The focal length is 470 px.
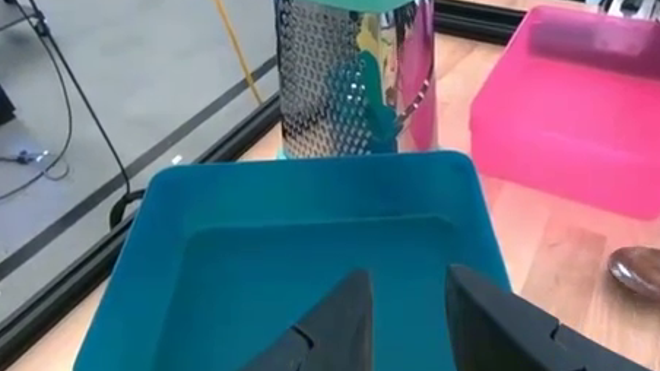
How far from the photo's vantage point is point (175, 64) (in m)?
2.53

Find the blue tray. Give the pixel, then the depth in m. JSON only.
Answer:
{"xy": [300, 275], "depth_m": 0.379}

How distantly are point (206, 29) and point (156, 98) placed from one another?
2.314 feet

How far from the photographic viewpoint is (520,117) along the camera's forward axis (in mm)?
504

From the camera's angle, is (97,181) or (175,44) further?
(175,44)

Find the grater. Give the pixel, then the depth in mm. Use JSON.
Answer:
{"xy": [349, 48], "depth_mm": 351}

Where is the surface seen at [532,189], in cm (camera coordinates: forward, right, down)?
(42.6, 18.7, 0.3)

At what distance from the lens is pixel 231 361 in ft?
1.08

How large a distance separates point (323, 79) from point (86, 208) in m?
1.68

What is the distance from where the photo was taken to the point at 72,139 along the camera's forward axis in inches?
83.49

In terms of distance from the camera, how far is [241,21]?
9.320ft

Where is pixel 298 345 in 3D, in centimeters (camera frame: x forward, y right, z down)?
(6.8, -0.4, 2.3)

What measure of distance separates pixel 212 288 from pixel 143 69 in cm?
239.8

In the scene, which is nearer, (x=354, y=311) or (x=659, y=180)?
(x=354, y=311)

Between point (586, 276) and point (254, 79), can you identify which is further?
point (254, 79)

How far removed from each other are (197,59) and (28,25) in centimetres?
126.7

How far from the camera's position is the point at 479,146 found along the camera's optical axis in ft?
1.40

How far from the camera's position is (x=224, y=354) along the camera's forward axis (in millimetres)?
334

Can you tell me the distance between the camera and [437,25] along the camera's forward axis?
0.66 meters
